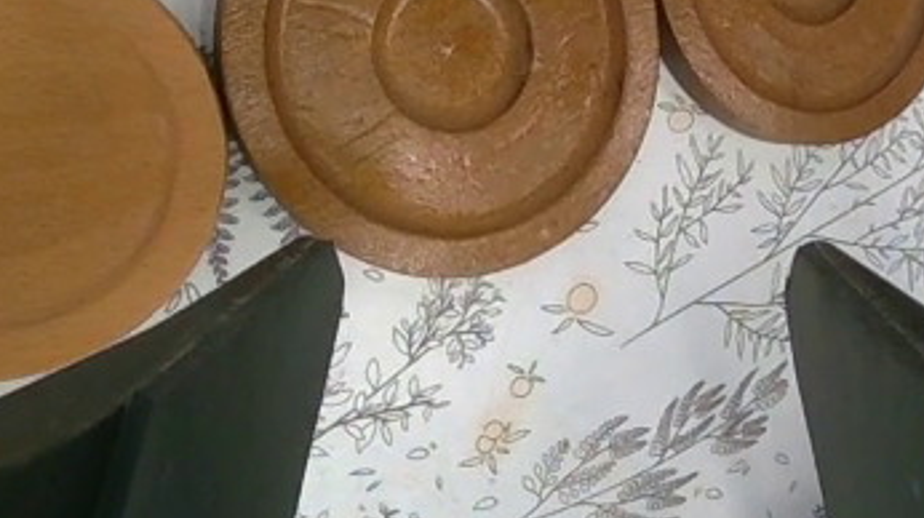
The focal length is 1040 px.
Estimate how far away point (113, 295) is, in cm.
21.6
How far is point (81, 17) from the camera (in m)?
0.21
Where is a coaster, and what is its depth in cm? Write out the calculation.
Location: (439, 17)
Edge pixels: (220, 45), (655, 45)
Size in pixels = 655 - 220 = 435 px
Physical size ~ 10.6 cm
Depth = focal length * physical size / size in pixels = 1040 * 10.6 / 435 = 25.3 cm
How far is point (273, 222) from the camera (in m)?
0.24
